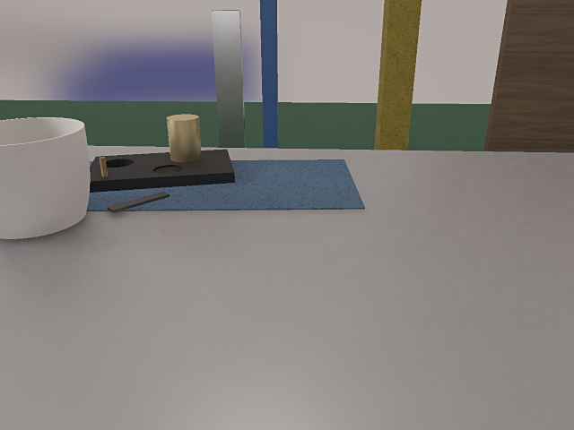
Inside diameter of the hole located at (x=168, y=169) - 4.3cm
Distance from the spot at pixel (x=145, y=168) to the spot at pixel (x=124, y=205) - 11.4cm
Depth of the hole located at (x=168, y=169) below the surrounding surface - 0.3cm
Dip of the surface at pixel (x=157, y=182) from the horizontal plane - 89 degrees
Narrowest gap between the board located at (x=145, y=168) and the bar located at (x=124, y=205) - 2.6cm
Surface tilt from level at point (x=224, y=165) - 0 degrees
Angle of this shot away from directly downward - 67 degrees
